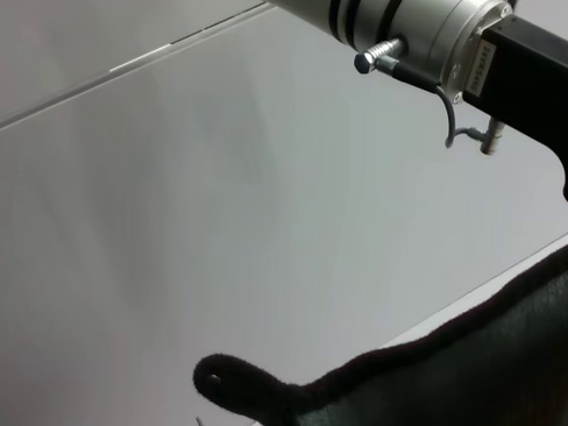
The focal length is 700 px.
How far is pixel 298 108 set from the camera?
0.617 meters

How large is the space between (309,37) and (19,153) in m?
0.245

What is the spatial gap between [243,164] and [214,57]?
0.095 m

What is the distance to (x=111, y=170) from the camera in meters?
0.561

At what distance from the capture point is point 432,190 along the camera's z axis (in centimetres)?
72.1

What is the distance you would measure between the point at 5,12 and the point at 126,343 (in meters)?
0.295

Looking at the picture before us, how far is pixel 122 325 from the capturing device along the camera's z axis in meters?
0.628

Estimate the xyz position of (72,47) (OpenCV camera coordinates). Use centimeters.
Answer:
(-14.7, -11.6, 51.2)

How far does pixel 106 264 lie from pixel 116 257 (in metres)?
0.010

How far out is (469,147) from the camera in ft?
2.366

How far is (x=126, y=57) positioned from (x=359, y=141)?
8.99 inches

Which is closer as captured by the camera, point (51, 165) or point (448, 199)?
point (51, 165)

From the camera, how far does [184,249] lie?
622 millimetres

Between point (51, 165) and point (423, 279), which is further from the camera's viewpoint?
point (423, 279)

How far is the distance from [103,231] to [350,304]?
0.282 m

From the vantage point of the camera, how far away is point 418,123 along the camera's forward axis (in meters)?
0.681

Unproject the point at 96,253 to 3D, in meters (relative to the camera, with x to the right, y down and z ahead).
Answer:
(-0.152, 0.033, 0.582)

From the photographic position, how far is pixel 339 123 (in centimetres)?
64.1

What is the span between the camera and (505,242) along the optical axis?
810mm

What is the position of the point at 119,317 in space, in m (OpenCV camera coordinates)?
(-0.143, 0.091, 0.622)

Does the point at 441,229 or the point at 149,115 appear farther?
the point at 441,229
